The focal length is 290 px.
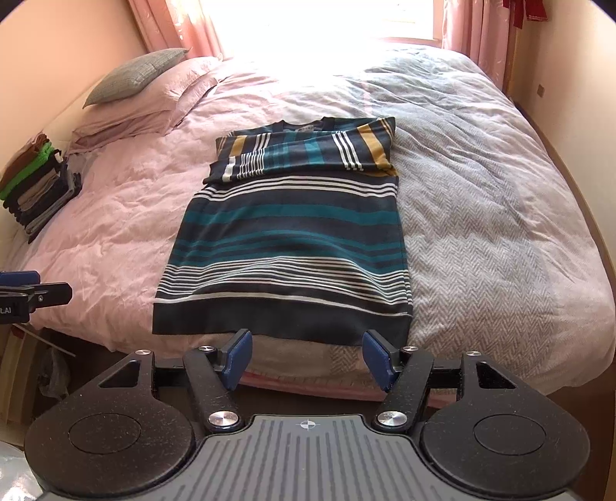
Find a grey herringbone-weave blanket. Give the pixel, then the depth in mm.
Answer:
(481,231), 463 mm

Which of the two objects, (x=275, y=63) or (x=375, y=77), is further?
(x=275, y=63)

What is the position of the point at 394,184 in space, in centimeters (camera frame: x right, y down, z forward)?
(17.7, -17.2, 55.8)

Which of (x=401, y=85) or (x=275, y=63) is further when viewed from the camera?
(x=275, y=63)

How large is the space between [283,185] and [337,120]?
0.307 metres

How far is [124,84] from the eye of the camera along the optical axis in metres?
0.822

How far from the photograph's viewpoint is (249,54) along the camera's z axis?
49.91 inches

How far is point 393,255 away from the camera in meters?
0.467

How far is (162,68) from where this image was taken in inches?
36.23

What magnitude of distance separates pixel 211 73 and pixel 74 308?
116.7 centimetres

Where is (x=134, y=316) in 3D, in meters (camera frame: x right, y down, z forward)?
(-0.344, 0.096, 0.486)

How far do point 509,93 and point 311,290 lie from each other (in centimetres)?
226.2

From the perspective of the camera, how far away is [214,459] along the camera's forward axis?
1.75 inches

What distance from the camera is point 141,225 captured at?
2.034ft

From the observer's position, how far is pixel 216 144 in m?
0.785

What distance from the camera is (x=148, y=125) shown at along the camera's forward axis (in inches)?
36.92

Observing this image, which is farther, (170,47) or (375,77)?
(170,47)

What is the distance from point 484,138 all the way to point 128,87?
1287 mm
